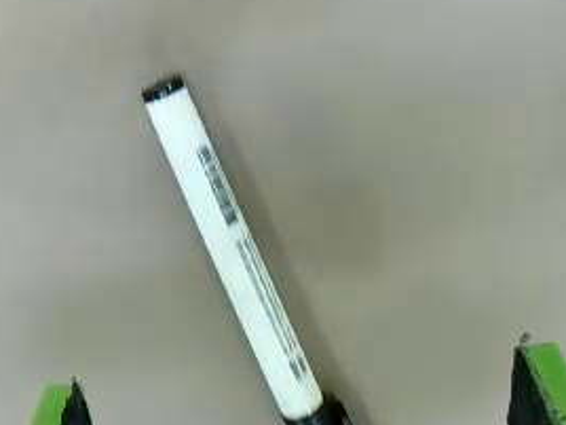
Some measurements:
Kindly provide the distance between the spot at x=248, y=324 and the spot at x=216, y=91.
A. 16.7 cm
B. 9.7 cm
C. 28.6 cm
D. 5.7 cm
D
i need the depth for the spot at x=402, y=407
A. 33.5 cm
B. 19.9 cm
B
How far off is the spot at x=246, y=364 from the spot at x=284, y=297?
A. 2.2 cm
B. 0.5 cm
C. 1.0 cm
A
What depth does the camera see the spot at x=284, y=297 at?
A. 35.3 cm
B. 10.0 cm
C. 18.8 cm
C
